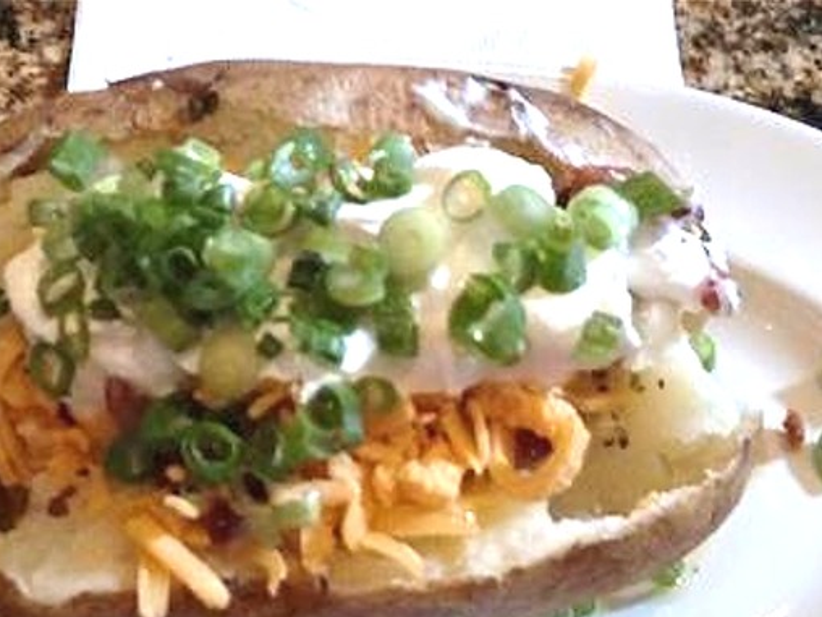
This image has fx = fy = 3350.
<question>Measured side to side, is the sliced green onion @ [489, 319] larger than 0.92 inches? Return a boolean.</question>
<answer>false</answer>
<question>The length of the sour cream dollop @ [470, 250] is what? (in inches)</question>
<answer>4.1 inches</answer>
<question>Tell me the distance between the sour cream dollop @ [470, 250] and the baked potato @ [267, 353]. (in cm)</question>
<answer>3.6 centimeters</answer>
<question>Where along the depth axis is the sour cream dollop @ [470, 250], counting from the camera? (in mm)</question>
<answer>497 millimeters</answer>
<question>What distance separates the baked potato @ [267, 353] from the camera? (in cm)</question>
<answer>48.3 centimeters</answer>
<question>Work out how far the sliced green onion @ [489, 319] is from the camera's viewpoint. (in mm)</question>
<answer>487 millimeters</answer>
